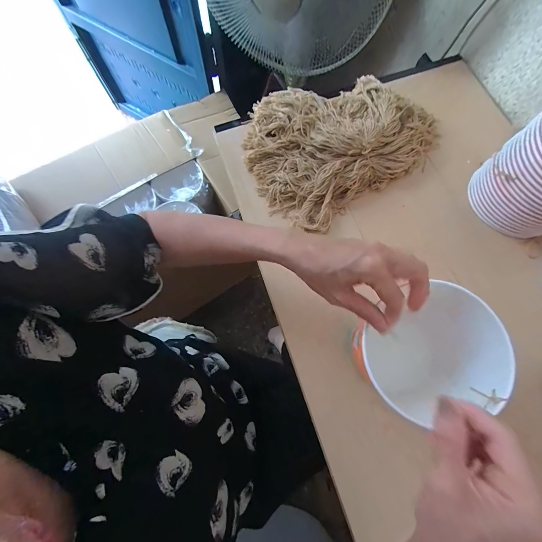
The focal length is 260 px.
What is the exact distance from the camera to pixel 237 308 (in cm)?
115.4

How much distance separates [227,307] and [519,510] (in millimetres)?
1040

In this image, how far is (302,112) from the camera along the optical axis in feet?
1.68

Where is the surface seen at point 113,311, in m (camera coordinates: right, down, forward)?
(-0.164, 0.042, 0.272)

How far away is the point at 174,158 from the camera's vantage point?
0.90 metres

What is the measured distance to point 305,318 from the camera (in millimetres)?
522

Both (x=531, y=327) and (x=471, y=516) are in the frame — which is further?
(x=531, y=327)

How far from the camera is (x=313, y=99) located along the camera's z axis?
0.53m

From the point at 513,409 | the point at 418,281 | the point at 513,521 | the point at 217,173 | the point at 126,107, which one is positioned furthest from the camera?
the point at 126,107

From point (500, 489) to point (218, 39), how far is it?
1113 millimetres

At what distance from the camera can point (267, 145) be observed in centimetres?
51.5

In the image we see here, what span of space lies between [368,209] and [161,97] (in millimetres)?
1242

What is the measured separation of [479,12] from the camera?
1.794ft

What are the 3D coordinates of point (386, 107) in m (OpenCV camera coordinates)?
(0.213, -0.302, 0.483)

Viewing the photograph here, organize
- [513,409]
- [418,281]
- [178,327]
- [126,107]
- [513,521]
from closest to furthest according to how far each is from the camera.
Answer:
[513,521] < [418,281] < [513,409] < [178,327] < [126,107]

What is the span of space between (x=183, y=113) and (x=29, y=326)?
0.96 metres

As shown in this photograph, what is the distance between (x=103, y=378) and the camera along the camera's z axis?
226 mm

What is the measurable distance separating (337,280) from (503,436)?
0.557 ft

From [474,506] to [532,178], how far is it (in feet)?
1.45

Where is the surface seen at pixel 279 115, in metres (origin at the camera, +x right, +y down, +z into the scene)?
(0.017, -0.304, 0.513)

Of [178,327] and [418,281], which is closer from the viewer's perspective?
[418,281]

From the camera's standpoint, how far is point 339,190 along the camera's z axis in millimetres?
484

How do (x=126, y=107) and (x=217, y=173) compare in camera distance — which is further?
(x=126, y=107)
